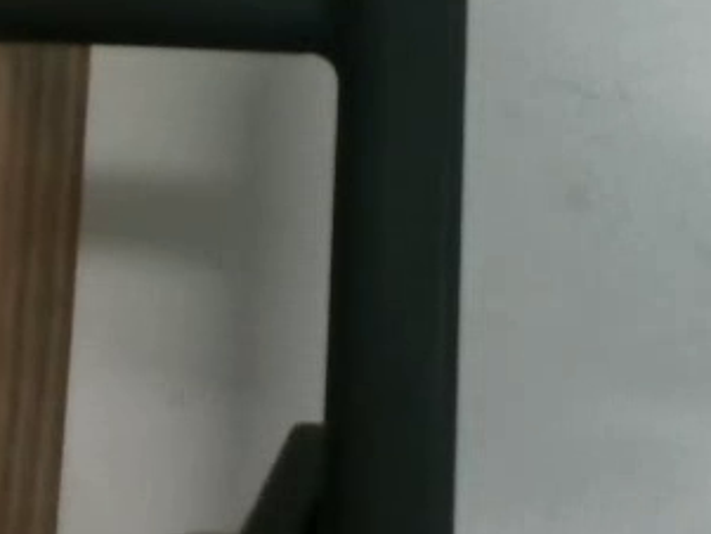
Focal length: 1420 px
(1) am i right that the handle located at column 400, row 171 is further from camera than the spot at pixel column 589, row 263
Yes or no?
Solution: No.
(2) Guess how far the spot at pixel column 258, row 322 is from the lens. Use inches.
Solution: About 9.3 in.
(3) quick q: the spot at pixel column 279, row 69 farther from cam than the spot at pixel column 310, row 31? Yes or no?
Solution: Yes.
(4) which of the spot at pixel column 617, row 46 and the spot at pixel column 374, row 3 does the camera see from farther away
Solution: The spot at pixel column 617, row 46.
